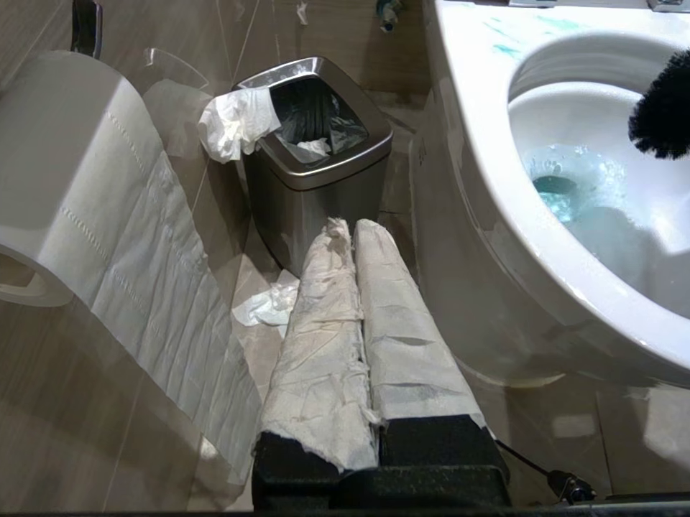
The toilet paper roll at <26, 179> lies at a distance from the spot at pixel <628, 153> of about 70.4 cm.
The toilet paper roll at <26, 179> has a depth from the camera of 16.8 cm.
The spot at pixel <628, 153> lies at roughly 65.3 cm from the camera.
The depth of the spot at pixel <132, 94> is 21.5 cm.
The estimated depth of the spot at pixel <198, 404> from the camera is 36.2 cm.
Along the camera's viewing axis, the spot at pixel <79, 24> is 21.0 cm out.
